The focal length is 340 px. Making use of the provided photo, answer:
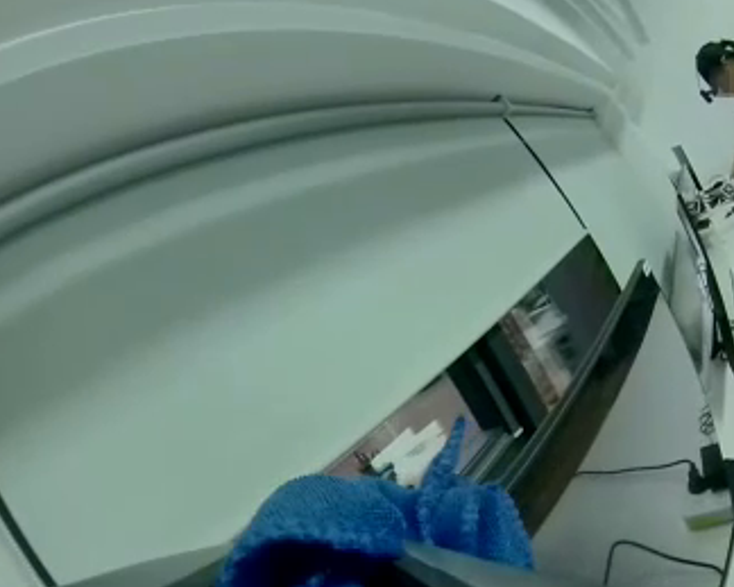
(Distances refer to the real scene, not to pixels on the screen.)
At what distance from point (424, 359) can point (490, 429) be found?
315 millimetres

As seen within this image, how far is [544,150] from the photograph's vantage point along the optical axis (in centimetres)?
141.9

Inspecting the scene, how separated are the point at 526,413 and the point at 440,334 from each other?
1.062ft

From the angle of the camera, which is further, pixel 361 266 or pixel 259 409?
pixel 361 266

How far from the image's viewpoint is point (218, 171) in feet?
1.953

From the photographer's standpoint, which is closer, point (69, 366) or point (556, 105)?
point (69, 366)

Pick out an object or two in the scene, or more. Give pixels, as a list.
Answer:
- cloth (340,581)

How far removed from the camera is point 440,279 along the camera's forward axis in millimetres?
735

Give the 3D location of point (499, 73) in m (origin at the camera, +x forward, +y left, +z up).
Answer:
(1.141, -0.472, 0.777)

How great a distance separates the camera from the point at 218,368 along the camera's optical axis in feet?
1.460

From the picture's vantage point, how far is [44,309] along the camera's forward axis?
358 millimetres

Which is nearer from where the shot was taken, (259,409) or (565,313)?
(259,409)

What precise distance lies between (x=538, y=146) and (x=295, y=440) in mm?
1505

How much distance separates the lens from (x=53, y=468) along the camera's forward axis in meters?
0.281

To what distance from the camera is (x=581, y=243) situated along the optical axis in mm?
1211

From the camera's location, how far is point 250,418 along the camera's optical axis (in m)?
0.436

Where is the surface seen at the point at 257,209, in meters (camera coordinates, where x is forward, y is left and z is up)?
(0.596, 0.191, 0.155)

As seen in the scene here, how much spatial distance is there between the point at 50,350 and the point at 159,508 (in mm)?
267
